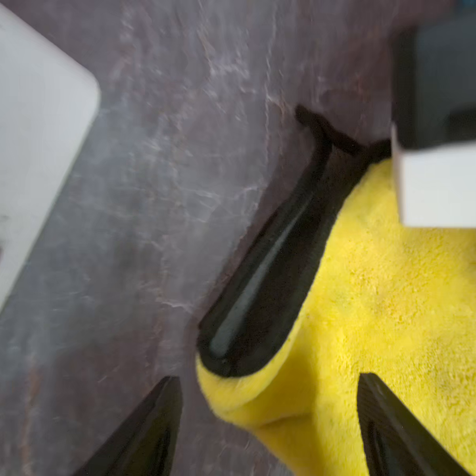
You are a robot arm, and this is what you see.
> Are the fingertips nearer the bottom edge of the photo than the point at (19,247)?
Yes.
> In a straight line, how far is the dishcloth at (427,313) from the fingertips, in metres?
That's about 0.084 metres.
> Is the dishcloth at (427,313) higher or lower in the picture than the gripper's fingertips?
The dishcloth at (427,313) is higher in the picture.
